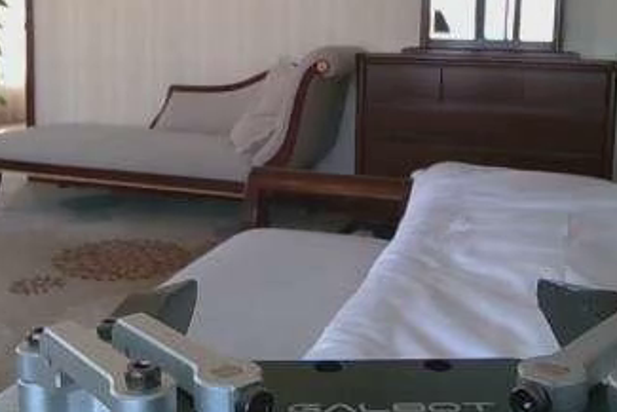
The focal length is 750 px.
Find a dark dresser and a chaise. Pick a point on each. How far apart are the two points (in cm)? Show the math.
Dark dresser: at (534, 112), depth: about 327.9 cm
Chaise: at (276, 118), depth: about 348.6 cm
Difference across the image: about 114.6 cm
Depth difference = 348.6 - 327.9 = 20.7 cm
Total distance = sqrt(difference across the image^2 + depth difference^2) = sqrt(114.6^2 + 20.7^2) = 116.5 cm
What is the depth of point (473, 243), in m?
1.27
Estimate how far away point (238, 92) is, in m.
4.04
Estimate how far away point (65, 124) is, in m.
4.50
